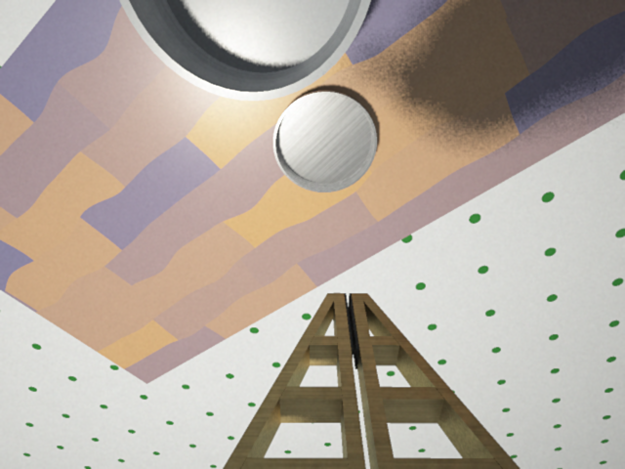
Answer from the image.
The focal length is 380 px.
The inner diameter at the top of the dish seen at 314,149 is 6 cm.
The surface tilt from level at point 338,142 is 0°.
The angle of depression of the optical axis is 57°.
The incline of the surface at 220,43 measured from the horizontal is 0°.
